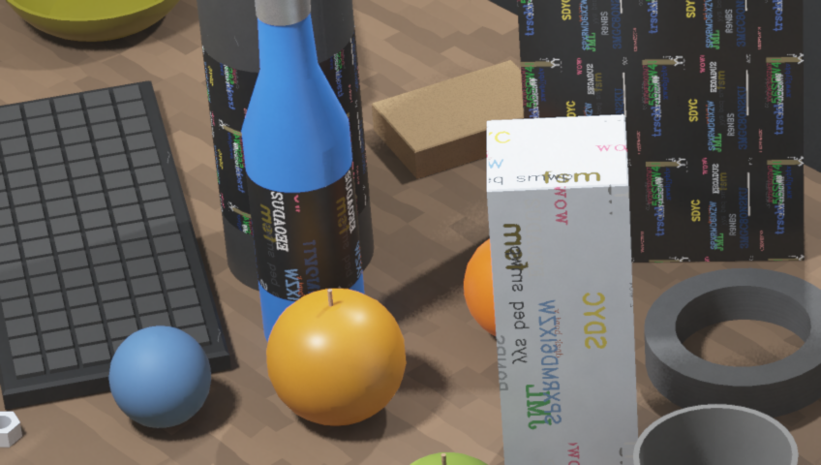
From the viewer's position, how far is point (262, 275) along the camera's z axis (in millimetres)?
2030

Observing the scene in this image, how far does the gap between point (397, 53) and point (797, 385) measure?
452 mm

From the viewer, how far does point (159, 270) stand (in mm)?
2103

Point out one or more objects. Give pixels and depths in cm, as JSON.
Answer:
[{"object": "box", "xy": [562, 290], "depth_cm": 183.4}, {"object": "bottle", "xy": [298, 168], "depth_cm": 197.1}]

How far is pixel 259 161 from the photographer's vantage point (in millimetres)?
1977

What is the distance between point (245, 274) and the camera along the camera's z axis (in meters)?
2.104

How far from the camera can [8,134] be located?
2.229 metres

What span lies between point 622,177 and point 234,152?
0.326 m

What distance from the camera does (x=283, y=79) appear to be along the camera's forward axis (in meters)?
1.955

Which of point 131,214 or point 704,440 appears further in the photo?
point 131,214

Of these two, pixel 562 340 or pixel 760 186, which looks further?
pixel 760 186

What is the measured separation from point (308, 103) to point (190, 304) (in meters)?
0.171

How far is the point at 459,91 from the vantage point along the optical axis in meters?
2.227

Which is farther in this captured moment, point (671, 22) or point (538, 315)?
point (671, 22)

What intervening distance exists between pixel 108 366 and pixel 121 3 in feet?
1.357

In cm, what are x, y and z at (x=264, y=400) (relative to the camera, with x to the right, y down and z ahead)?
(-8.2, 9.5, 201.7)

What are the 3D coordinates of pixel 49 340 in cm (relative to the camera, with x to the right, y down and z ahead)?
(-20.6, 6.2, 204.8)

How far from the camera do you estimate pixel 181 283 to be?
2.086 m
